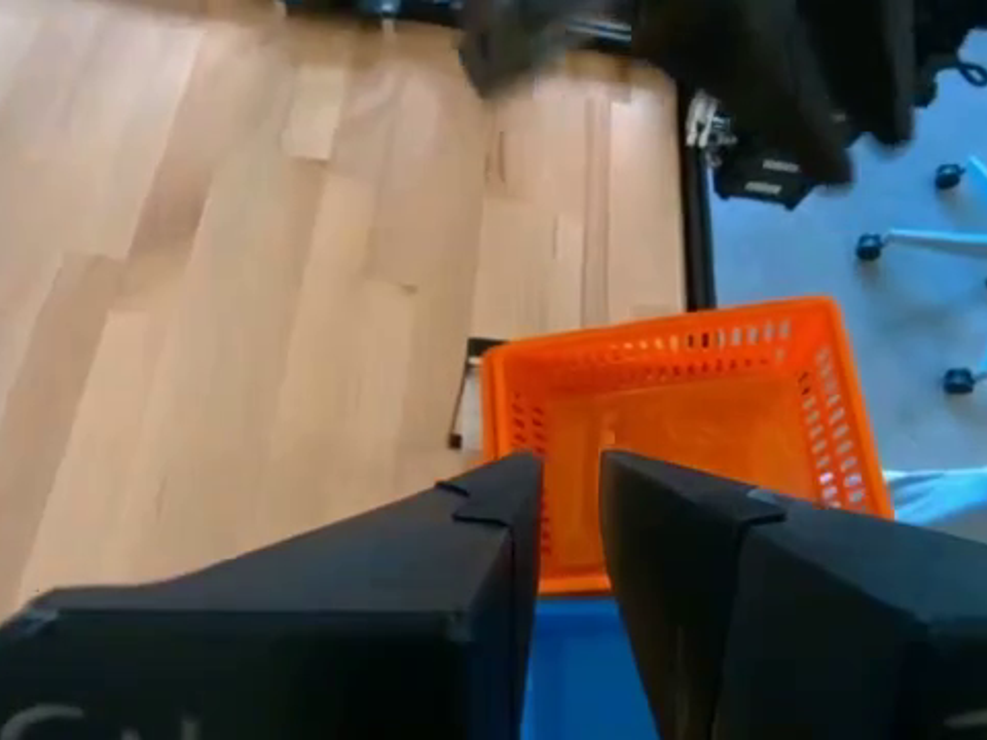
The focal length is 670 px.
**Question:** In this wrist-cam shot, is the orange basket near x=716, y=391 on the left or the right side of the fingers? Tell me briefly.
**Answer:** From what I can see, right.

**Question:** lateral/vertical alignment correction for the blue basket near x=585, y=685
I need it in cm. Answer in a sentence.
**Answer:** Shift it 2.6 centimetres right and 17.8 centimetres down.

**Question:** How far in front of the end effector tip, along its axis, is the blue basket near x=585, y=685 in cm? Tell me briefly.
**Answer:** Close to 13.7 centimetres.

**Question:** What forward distance along the tool axis separates the fingertips from the orange basket near x=716, y=391 in cm? Tell me briefly.
**Answer:** Roughly 24.0 centimetres ahead of the tips.

